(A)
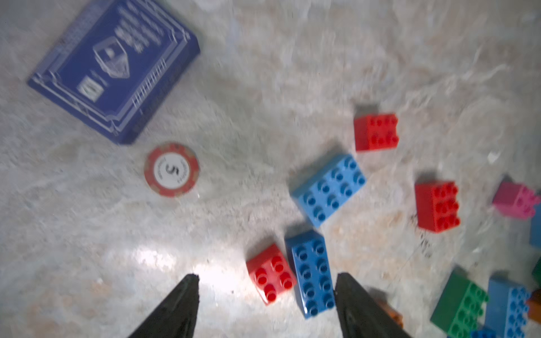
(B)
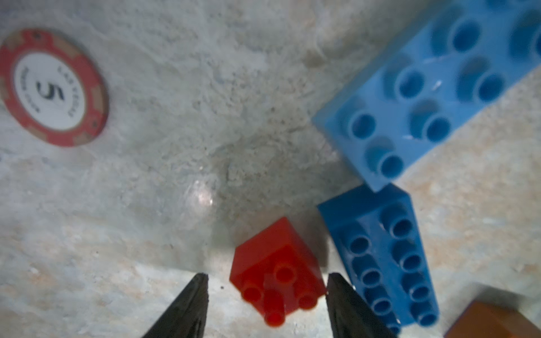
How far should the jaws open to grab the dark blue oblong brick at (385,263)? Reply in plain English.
Somewhere near 3 cm.

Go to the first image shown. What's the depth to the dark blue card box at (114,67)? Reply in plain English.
12 cm.

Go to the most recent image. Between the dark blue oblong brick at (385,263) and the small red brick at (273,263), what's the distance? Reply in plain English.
Roughly 5 cm in a straight line.

